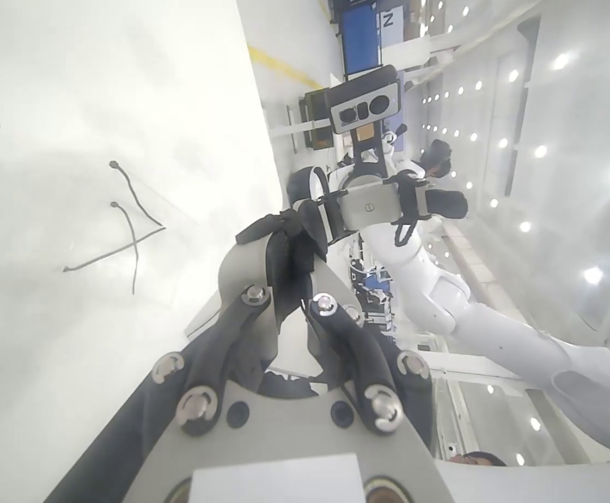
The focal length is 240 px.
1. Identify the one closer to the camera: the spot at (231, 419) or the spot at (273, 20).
The spot at (231, 419).
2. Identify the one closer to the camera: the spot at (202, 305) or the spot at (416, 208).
The spot at (416, 208).
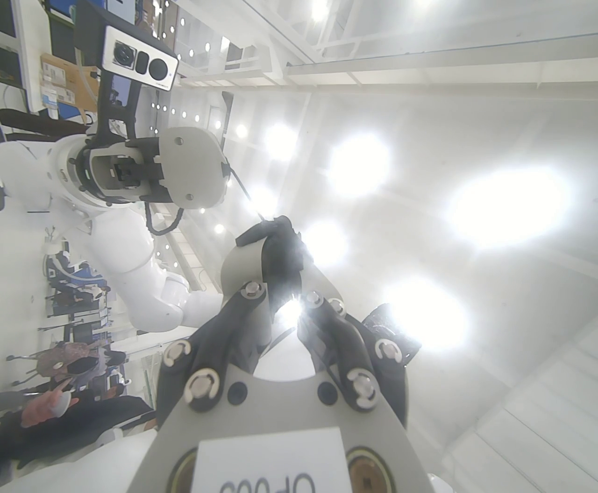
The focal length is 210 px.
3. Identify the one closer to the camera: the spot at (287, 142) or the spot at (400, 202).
The spot at (400, 202).
